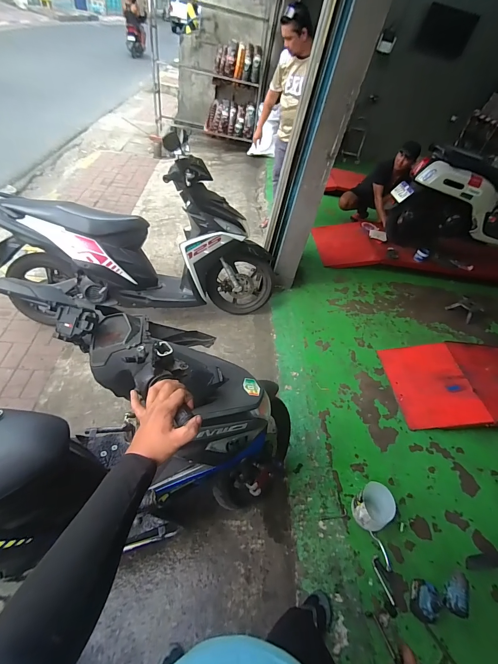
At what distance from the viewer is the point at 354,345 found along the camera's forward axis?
7.038ft

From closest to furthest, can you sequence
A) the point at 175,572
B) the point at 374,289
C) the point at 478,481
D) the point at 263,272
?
the point at 175,572, the point at 478,481, the point at 263,272, the point at 374,289

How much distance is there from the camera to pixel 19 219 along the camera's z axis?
1.70 meters

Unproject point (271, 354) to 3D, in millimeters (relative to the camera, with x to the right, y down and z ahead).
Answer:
(150, 147, 2020)

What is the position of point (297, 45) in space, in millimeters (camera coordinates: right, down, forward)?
(345, -2025, 2184)

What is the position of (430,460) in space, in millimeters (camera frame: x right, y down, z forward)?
(964, 681, 1638)

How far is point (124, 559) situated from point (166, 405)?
1161 millimetres

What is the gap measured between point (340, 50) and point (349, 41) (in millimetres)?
48

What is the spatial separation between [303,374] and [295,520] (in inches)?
30.76

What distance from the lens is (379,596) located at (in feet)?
3.90

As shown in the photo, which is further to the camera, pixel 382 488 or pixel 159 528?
pixel 382 488

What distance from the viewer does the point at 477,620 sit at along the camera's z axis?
120.6 centimetres

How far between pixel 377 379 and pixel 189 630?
5.074 feet

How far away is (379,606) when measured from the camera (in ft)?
3.83

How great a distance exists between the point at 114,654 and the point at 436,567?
51.04 inches

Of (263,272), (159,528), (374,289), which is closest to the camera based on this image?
(159,528)

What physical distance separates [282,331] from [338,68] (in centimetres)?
144.6

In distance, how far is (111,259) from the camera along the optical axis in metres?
1.83

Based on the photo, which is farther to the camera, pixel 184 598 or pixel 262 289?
pixel 262 289

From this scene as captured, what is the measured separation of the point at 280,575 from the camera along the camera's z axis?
124.3 centimetres

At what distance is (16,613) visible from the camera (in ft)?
1.05

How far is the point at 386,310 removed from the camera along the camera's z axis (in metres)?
2.52

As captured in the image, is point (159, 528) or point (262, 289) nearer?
point (159, 528)
